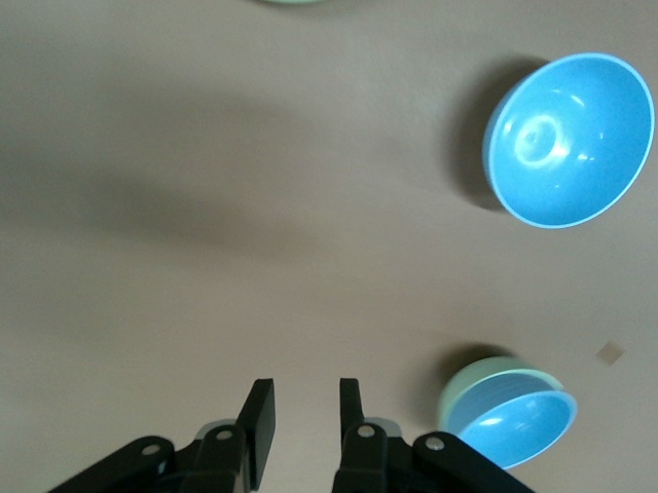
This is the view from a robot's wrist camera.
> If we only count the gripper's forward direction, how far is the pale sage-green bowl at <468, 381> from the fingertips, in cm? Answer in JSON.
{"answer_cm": 23.0}
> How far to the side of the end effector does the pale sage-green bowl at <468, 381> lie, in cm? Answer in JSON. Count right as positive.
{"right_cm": 14.7}
